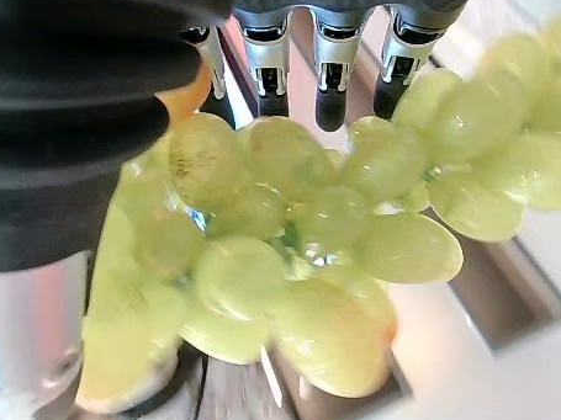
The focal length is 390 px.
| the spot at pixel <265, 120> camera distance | 0.117m. |
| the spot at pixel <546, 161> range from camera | 0.106m. |
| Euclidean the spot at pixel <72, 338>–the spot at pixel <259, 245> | 0.044m. |
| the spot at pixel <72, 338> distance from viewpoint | 0.070m. |
